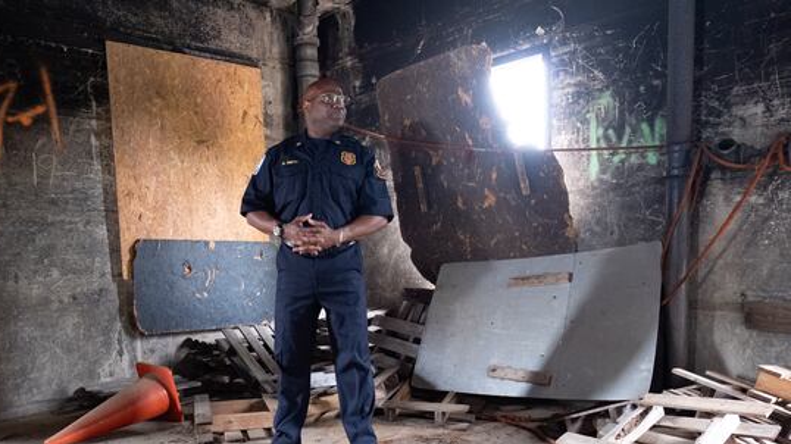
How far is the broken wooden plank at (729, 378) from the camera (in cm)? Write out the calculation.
Endpoints: (705, 372), (753, 387)
Actual span: about 30.7 cm
Span in the image = sqrt((753 - 705)^2 + (387 - 372)^2) = 50 px
Focal length: about 590 px
Distance = focal length * actual span / span in the image = 590 * 30.7 / 50 = 362.3 cm
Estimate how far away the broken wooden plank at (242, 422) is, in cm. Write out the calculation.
Endpoints: (212, 424), (273, 419)
Actual span: about 39.2 cm
Span in the image = sqrt((273 - 212)^2 + (424 - 419)^2) = 61 px
Distance = focal length * actual span / span in the image = 590 * 39.2 / 61 = 379.1 cm
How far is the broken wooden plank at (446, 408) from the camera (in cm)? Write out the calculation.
Endpoints: (446, 392), (446, 421)
Actual span: about 19.3 cm
Span in the image = 421 - 392 = 29 px
Distance = focal length * actual span / span in the image = 590 * 19.3 / 29 = 392.7 cm
